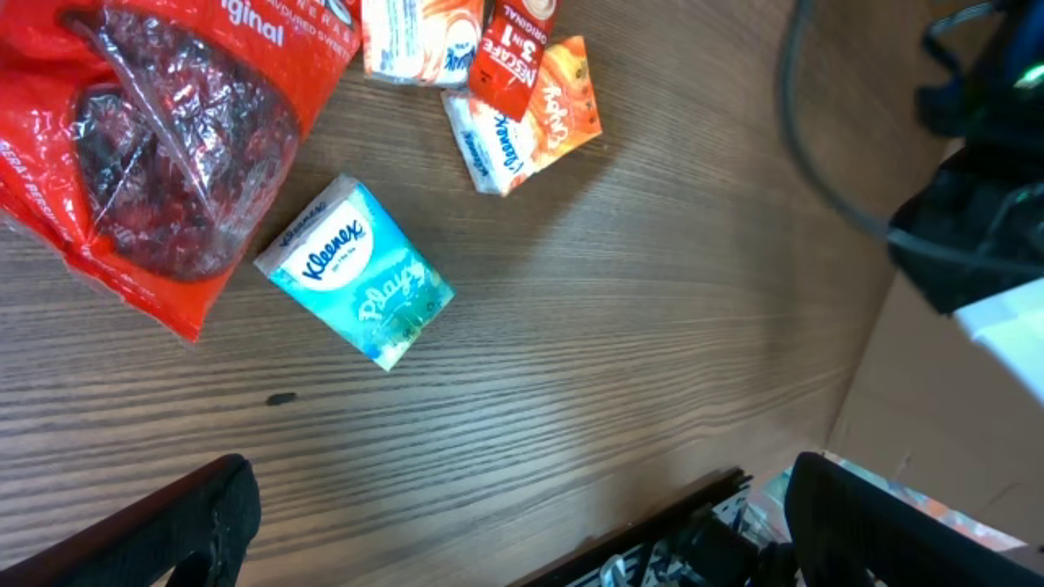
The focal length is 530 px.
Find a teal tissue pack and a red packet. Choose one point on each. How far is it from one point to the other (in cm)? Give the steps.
Teal tissue pack: at (343, 261), depth ≈ 20.9 cm
Red packet: at (506, 67), depth ≈ 22.5 cm
Gap in the image plane ≈ 10.6 cm
Depth gap = 22.5 − 20.9 = 1.6 cm
Distance = √(gap in the image plane² + depth gap²) = √(10.6² + 1.6²) = 10.7 cm
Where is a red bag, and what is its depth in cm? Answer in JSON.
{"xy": [165, 95], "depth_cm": 13.7}
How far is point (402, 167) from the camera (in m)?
0.246
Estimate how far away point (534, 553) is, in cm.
43.4
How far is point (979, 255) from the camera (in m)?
0.257
